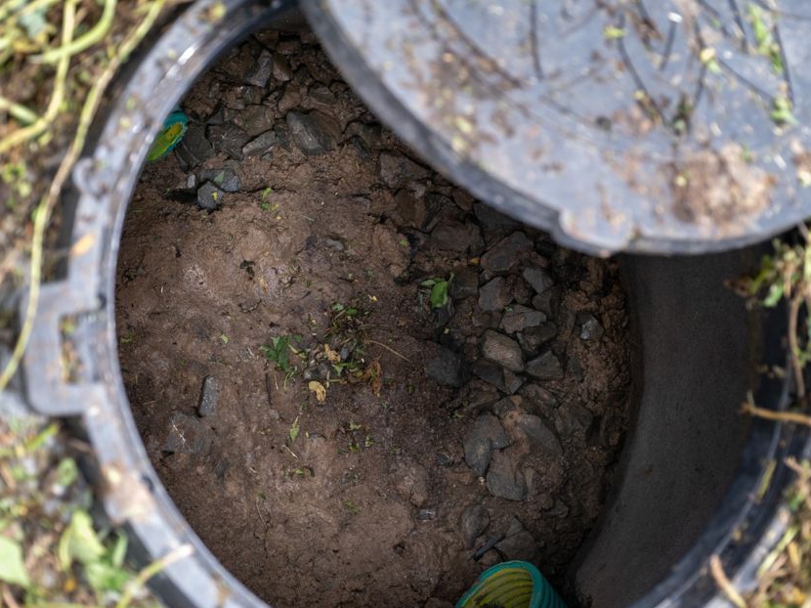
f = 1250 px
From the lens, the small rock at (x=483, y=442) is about 113 centimeters away.
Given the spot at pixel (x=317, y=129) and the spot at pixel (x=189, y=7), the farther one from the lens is the spot at pixel (x=317, y=129).
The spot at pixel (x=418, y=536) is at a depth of 112 centimeters.
